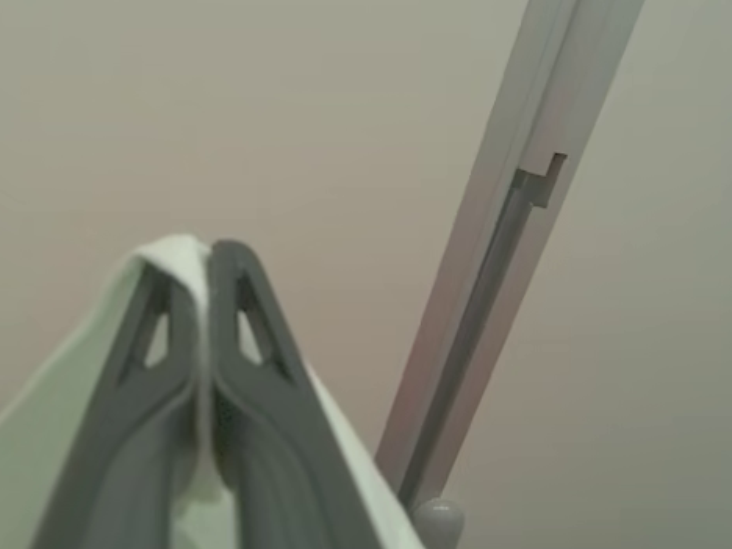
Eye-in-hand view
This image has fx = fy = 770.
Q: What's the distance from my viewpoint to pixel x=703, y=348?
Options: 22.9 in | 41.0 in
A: 22.9 in
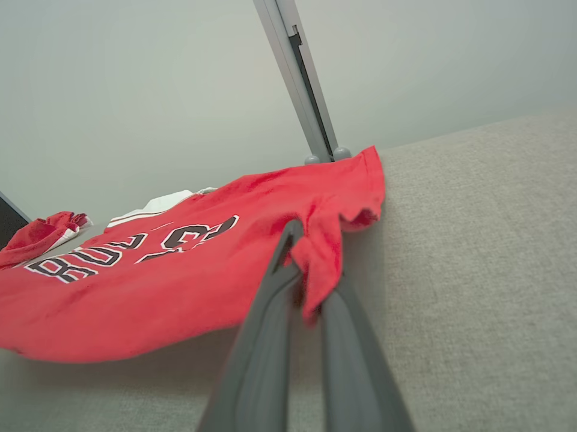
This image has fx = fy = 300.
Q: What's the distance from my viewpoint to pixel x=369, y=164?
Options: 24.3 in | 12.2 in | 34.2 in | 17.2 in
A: 12.2 in
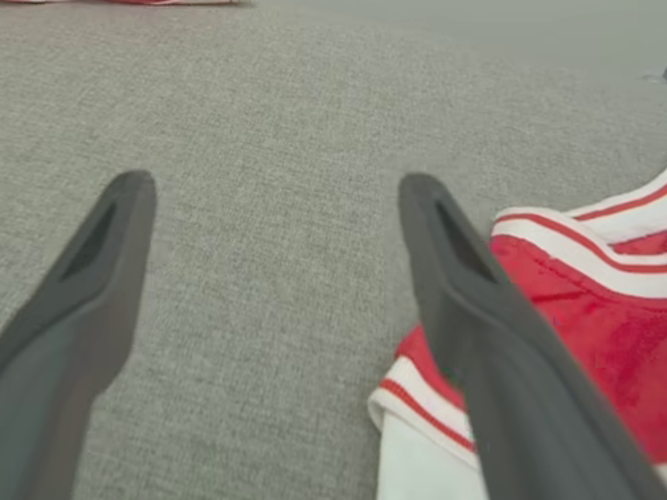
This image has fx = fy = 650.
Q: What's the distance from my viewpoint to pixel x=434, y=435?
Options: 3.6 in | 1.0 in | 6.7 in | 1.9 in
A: 6.7 in
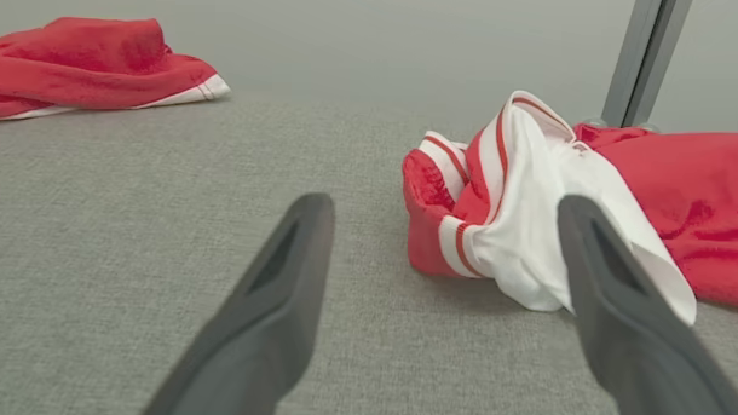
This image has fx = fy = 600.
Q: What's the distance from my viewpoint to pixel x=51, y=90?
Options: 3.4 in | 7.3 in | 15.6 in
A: 15.6 in
